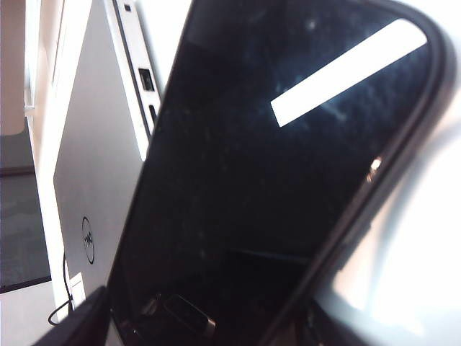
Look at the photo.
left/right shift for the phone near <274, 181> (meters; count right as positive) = 0.02
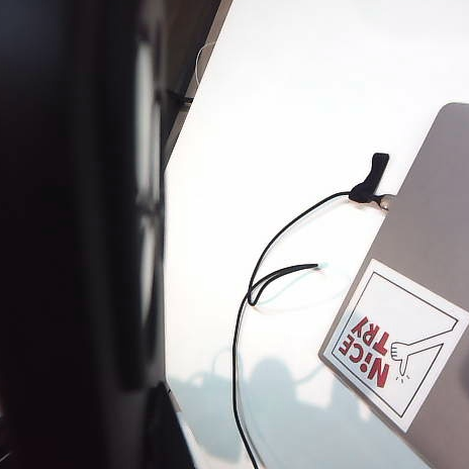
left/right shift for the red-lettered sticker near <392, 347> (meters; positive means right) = 0.16
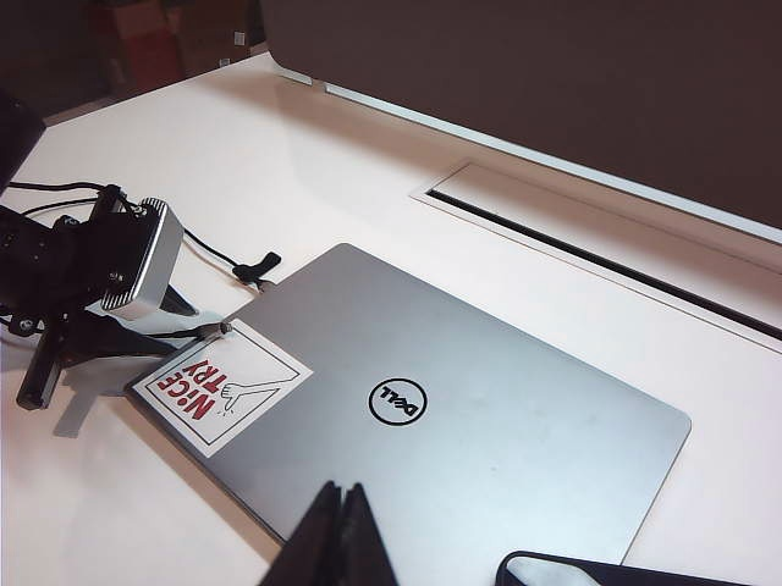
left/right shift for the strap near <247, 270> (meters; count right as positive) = -0.14
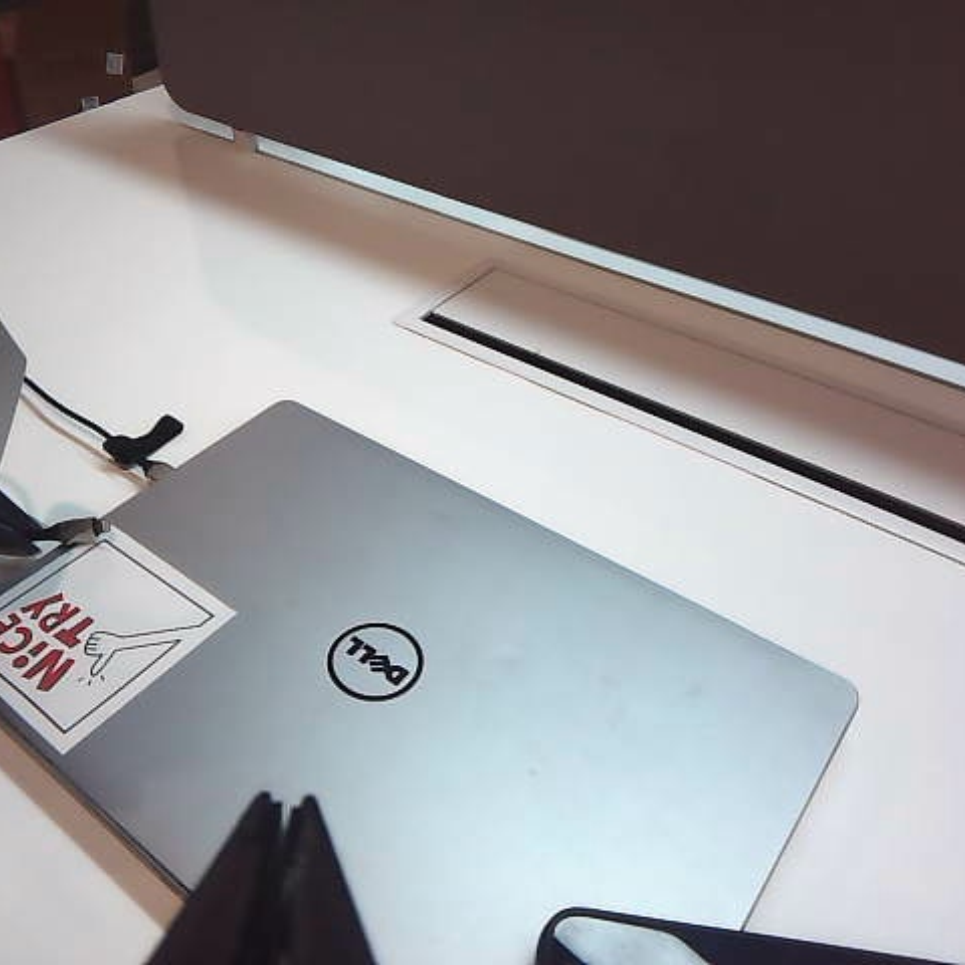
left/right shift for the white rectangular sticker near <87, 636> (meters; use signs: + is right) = -0.12
